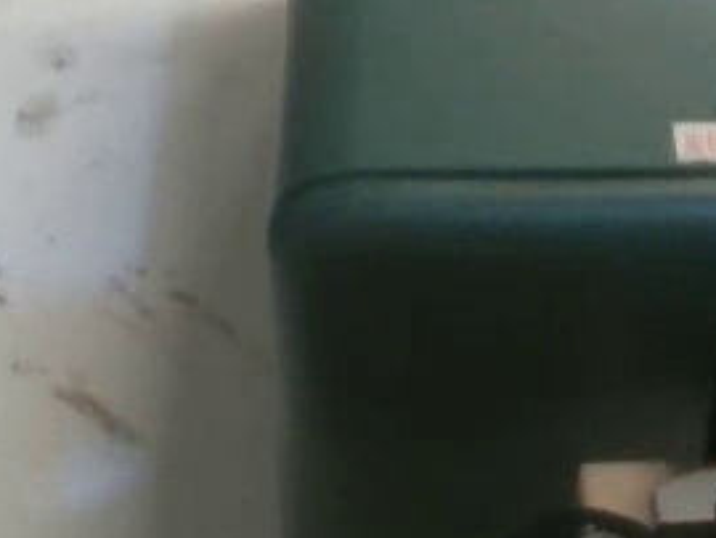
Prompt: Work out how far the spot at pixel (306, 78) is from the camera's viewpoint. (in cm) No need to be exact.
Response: 20

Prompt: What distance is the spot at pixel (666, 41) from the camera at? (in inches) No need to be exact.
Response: 8

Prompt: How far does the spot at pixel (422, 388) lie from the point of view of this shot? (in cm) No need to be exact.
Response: 21

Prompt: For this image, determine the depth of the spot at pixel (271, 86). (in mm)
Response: 415

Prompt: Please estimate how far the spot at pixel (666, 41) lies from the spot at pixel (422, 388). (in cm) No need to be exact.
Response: 5

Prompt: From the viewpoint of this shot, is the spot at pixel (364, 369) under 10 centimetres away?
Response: No.

